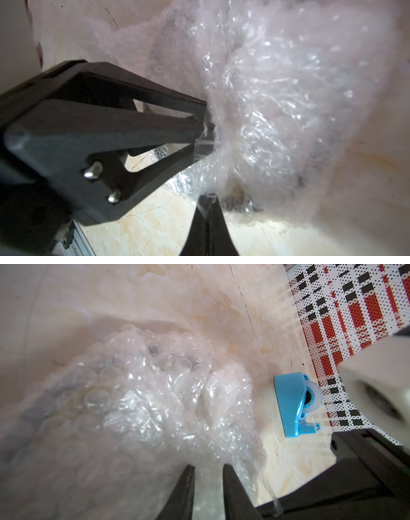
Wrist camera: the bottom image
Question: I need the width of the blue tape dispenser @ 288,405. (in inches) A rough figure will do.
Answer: approximately 3 inches

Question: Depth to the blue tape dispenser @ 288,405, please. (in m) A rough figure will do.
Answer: approximately 0.23 metres

